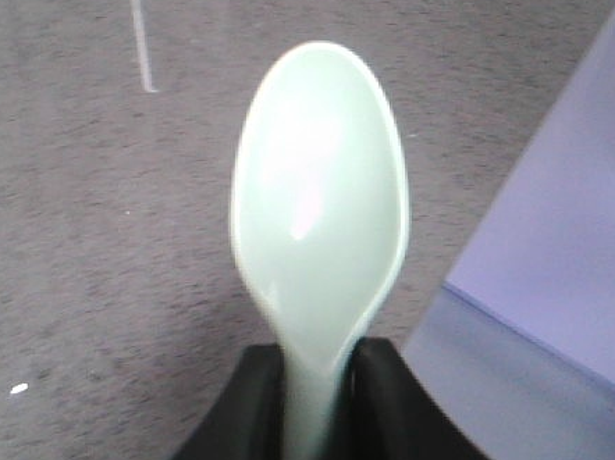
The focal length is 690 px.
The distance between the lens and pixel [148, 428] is 338 millimetres.
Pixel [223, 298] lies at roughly 378 millimetres from the camera.
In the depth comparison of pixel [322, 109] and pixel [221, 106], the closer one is pixel [322, 109].
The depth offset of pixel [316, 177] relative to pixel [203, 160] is -291 millimetres.
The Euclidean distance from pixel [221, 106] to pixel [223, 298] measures 136 millimetres.
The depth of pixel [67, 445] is 328 millimetres.
